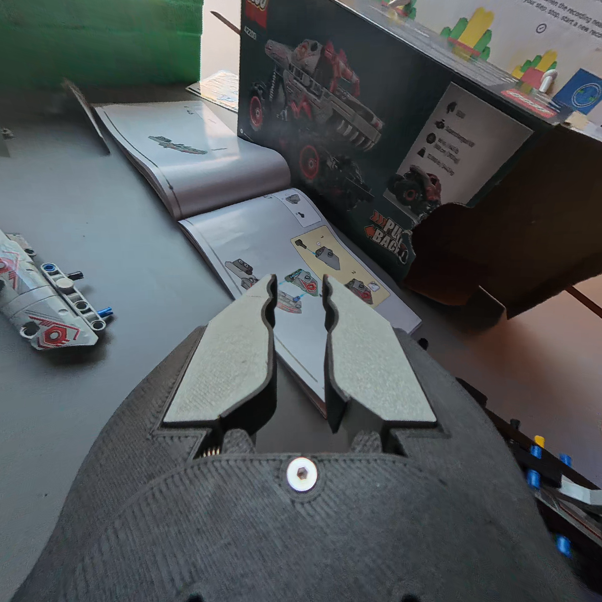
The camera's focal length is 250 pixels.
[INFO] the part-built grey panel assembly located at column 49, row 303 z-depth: 5.7 inches
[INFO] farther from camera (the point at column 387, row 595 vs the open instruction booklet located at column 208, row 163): the open instruction booklet located at column 208, row 163
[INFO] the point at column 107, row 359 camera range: 5.9 inches
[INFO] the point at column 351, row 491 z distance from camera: 1.9 inches
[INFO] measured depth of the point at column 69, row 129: 9.7 inches
